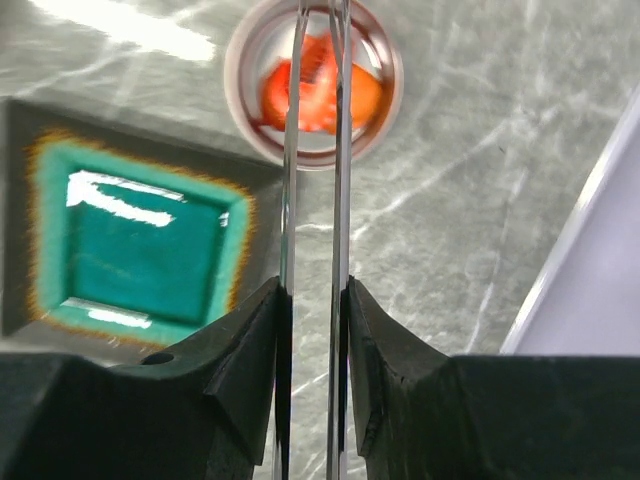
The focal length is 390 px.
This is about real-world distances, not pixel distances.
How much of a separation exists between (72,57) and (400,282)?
318 millimetres

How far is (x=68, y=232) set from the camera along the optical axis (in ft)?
1.035

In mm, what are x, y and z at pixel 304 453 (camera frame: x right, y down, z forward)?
(-25, 237, 429)

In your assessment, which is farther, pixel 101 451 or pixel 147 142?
pixel 147 142

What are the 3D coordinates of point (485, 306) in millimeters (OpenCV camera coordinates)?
(154, 67, 381)

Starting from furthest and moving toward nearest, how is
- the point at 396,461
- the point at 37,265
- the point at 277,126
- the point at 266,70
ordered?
1. the point at 37,265
2. the point at 277,126
3. the point at 266,70
4. the point at 396,461

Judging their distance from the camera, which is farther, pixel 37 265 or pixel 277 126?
pixel 37 265

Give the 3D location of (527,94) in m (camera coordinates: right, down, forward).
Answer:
(0.162, -0.116, 0.316)

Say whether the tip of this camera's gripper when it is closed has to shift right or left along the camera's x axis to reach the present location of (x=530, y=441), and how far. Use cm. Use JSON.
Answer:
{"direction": "right", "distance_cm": 2.1}

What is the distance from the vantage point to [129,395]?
0.045 metres

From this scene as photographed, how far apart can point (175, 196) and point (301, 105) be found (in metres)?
0.124

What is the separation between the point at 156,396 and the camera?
4.6cm

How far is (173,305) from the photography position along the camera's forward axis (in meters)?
0.345

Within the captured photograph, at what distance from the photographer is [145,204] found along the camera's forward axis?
313 millimetres

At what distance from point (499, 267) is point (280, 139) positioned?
0.764 feet

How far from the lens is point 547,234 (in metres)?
0.360

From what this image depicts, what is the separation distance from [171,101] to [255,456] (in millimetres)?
274

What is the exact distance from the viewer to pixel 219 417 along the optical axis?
0.070 meters

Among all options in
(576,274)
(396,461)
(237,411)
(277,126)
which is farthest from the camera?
(576,274)

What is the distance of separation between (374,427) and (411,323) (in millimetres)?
330

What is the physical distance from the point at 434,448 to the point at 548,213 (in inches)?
14.45

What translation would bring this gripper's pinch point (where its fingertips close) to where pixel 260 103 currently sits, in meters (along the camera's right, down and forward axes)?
(-0.042, -0.113, 0.127)

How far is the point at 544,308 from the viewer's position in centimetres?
38.9

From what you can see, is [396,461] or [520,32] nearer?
[396,461]

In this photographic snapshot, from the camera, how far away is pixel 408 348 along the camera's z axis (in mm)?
82

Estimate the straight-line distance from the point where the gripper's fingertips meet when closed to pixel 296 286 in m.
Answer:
0.212

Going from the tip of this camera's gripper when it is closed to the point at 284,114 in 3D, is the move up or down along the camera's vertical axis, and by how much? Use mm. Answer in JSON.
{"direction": "up", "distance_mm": 107}
